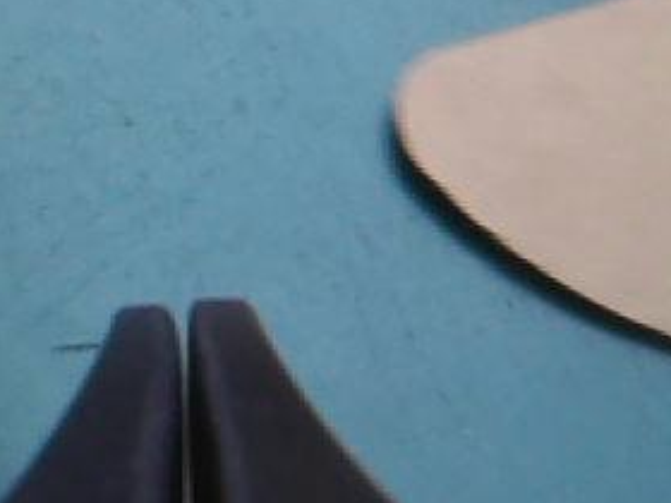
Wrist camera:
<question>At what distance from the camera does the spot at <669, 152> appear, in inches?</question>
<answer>11.1 inches</answer>
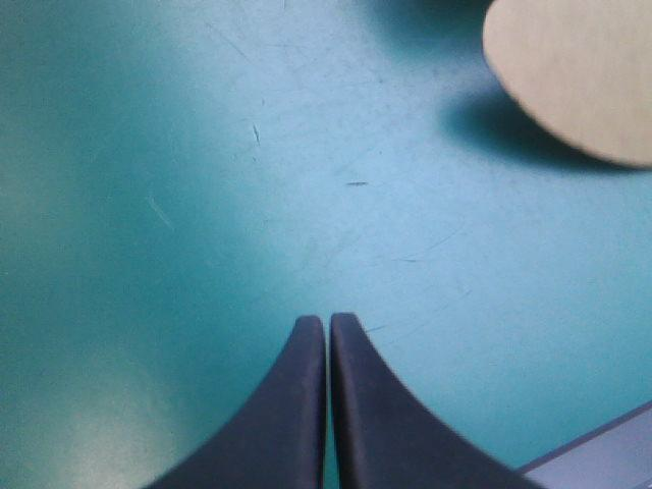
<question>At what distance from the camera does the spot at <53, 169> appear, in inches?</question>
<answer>8.8 inches</answer>
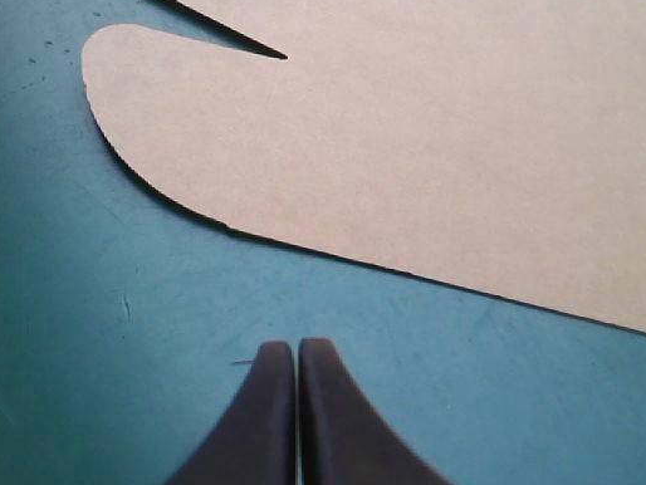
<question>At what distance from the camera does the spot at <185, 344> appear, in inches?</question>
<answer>9.4 inches</answer>
